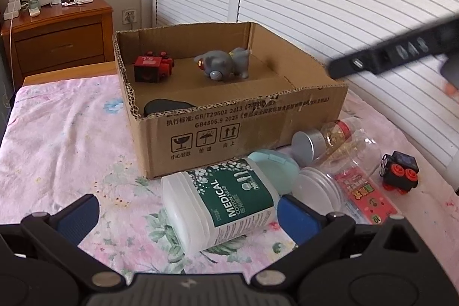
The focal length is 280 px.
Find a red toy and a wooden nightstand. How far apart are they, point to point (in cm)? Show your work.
Red toy: at (150, 68), depth ≈ 37.6 cm
Wooden nightstand: at (63, 37), depth ≈ 100.5 cm
Offset in the image plane ≈ 53.7 cm
Depth offset = 100.5 - 37.6 = 62.9 cm
Straight-line distance = √(offset in the image plane² + depth offset²) = √(53.7² + 62.9²) = 82.7 cm
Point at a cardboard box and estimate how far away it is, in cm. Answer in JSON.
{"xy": [288, 95], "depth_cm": 26.2}
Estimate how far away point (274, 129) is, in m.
0.286
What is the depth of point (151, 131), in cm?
23.2
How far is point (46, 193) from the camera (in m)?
0.248
